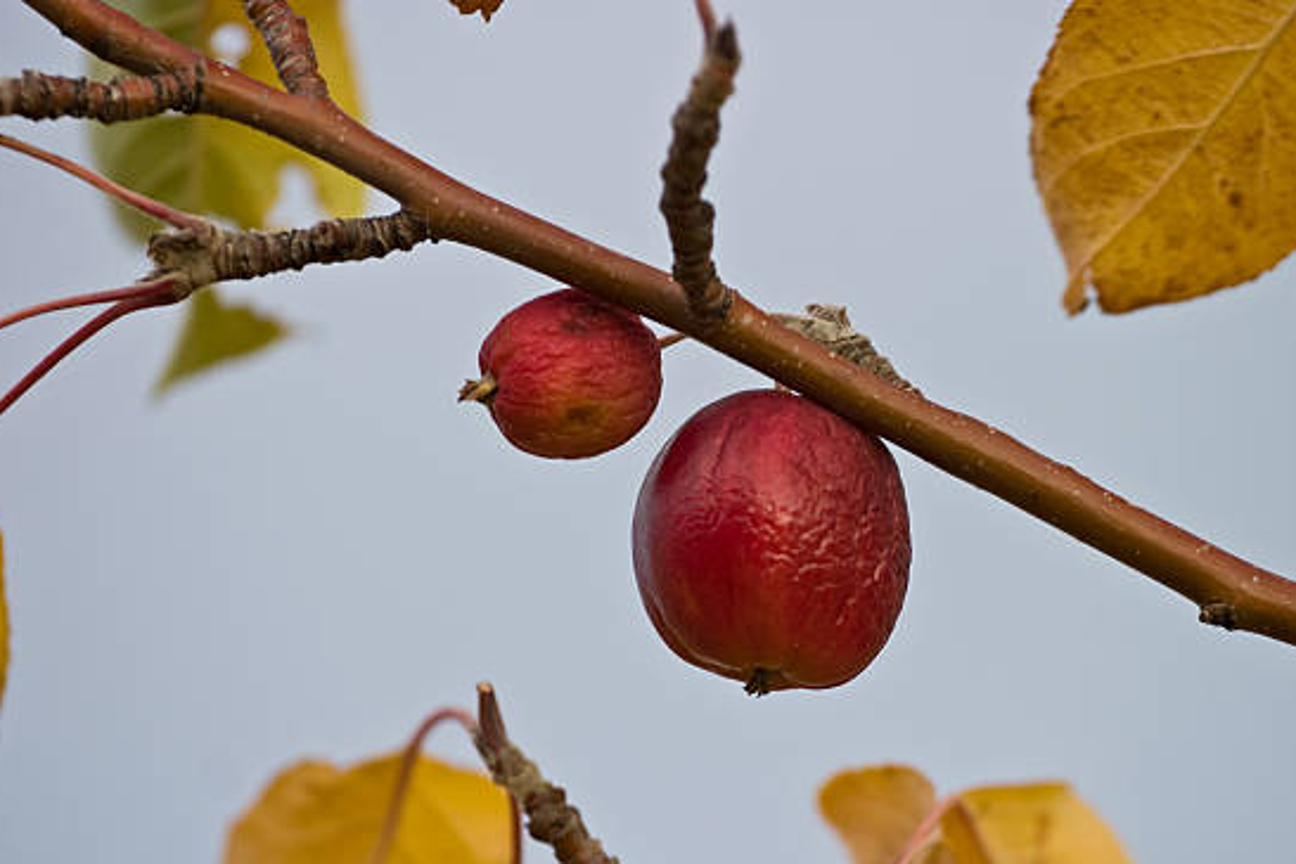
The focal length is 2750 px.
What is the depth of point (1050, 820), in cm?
35.0
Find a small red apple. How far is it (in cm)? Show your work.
Position in the image: (773, 543)
Opposite edges: (738, 394), (806, 687)
Span in pixels = √((806 − 738)² + (687 − 394)²) = 301 px
Real span ≈ 2.9 cm
Depth = focal length × real span / span in pixels = 2750 × 2.9 / 301 = 26.5 cm
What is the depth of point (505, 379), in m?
0.257
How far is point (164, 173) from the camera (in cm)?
37.0
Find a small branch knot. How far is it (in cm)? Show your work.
Position in the image: (695, 178)
Opposite edges: (693, 313), (719, 27)
Span in pixels = √((719 − 693)² + (313 − 27)²) = 287 px
Real span ≈ 2.4 cm
Depth = focal length × real span / span in pixels = 2750 × 2.4 / 287 = 23.0 cm
